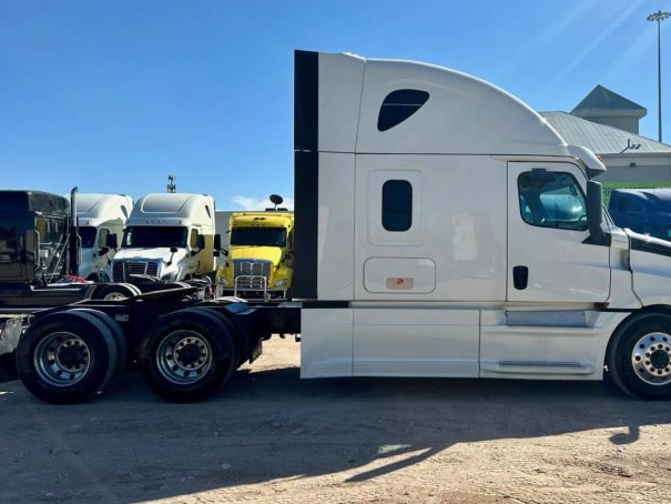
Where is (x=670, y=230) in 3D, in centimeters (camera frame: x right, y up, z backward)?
(913, 59, -1376)

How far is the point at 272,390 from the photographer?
665 centimetres

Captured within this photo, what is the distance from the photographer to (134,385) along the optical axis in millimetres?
7025

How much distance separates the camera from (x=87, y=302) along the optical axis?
7097mm

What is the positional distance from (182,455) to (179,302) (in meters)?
2.41

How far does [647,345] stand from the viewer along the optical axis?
569 centimetres

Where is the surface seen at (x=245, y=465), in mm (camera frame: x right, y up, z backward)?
(-725, -1740, -4390)

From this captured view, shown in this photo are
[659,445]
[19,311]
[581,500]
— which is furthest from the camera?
[19,311]

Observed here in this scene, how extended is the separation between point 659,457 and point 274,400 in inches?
155

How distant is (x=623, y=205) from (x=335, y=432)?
1293 centimetres

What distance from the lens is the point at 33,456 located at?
4.74m

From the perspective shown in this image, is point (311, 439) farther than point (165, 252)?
No

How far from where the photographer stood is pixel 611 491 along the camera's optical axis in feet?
12.2

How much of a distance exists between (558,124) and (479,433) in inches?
1270

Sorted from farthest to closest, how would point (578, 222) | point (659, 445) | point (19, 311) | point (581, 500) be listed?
1. point (19, 311)
2. point (578, 222)
3. point (659, 445)
4. point (581, 500)

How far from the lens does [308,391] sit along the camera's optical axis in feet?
21.4

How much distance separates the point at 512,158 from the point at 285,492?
412 cm

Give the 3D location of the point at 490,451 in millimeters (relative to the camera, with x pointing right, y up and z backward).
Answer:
(1359, -1741, -4538)

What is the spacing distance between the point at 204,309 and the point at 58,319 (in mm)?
1615

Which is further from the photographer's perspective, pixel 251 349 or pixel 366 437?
pixel 251 349

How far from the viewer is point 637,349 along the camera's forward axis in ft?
18.7

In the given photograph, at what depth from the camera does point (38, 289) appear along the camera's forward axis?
1273 centimetres
